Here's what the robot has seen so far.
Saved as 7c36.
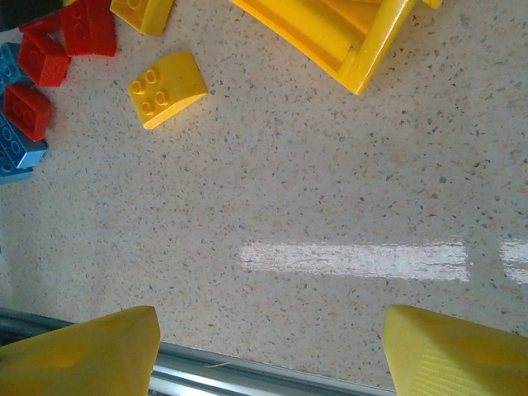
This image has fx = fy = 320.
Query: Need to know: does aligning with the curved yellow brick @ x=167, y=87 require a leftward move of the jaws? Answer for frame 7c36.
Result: Yes.
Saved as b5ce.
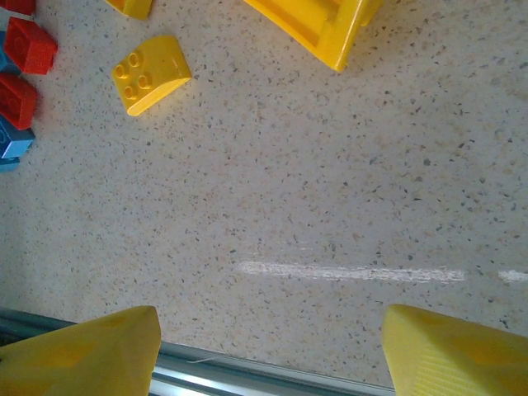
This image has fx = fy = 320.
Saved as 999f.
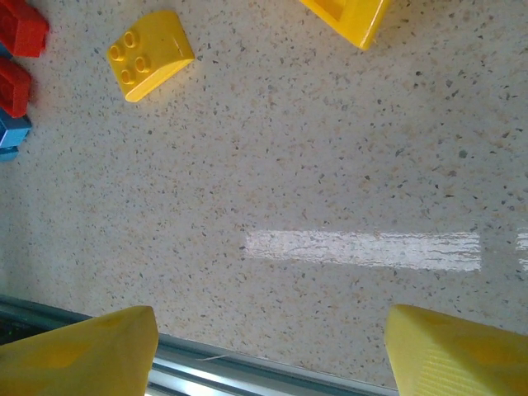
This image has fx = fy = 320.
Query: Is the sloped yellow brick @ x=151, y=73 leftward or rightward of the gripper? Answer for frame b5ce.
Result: Left.
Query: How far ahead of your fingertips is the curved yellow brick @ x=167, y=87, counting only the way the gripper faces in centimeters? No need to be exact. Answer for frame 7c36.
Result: 17 cm.
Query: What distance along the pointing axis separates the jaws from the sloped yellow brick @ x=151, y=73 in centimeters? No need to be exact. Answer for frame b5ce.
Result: 17 cm.
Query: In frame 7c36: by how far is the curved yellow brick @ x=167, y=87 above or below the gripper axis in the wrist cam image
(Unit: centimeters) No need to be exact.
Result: Up: 4 cm.
